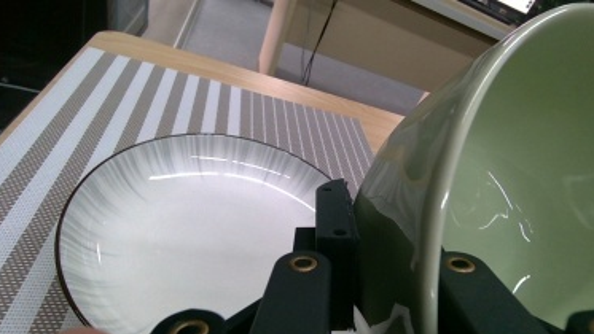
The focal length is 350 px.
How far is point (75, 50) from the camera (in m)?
1.155
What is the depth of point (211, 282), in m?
0.202
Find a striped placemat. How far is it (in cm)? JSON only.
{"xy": [121, 100], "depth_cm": 29.6}
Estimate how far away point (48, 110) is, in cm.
25.6
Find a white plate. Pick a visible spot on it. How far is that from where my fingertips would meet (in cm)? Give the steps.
Where the fingertips would meet: pixel (358, 213), depth ~ 11.4 cm
White plate: pixel (185, 212), depth ~ 22.8 cm
Forward = object depth - fingertip depth = 22.8 - 11.4 = 11.4 cm
Right of the fingertips ~ -10.5 cm
Down from the fingertips ~ 0.7 cm
Straight-line distance = sqrt(forward**2 + right**2 + down**2) = sqrt(11.4**2 + (-10.5)**2 + 0.7**2) = 15.5 cm
